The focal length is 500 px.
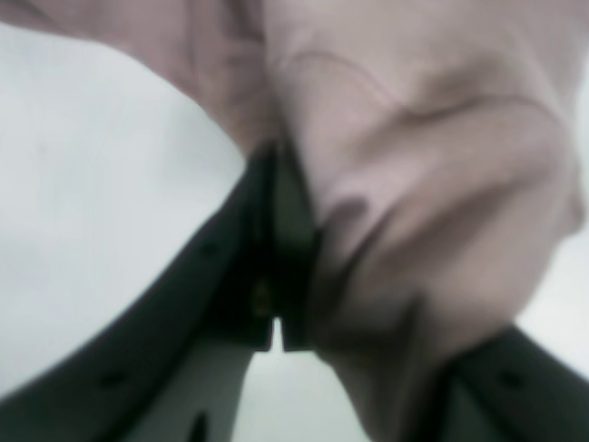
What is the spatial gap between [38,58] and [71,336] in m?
0.118

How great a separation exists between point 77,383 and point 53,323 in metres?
0.178

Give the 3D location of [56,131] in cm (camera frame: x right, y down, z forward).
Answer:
(-9.9, -3.8, 21.0)

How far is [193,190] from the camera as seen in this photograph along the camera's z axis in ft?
0.681

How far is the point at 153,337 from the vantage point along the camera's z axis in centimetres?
6.9

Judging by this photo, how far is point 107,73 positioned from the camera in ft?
0.673

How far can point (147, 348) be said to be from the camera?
67mm

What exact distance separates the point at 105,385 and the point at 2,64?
197 mm

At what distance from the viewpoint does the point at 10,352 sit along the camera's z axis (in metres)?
0.223

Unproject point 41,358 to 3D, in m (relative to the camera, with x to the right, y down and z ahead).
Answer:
(-0.109, 0.059, 0.222)

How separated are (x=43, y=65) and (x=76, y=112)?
0.024 metres

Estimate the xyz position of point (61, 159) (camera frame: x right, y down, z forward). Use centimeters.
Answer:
(-9.7, -2.6, 21.1)

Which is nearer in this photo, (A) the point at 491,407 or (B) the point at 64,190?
(A) the point at 491,407

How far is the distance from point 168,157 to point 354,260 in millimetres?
136

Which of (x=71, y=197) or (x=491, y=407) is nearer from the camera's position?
(x=491, y=407)

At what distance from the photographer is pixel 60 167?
8.33 inches

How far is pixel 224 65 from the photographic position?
17.5cm

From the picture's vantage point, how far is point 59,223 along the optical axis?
214 millimetres

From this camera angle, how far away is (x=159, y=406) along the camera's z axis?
60mm

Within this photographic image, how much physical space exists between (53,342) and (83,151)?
83mm
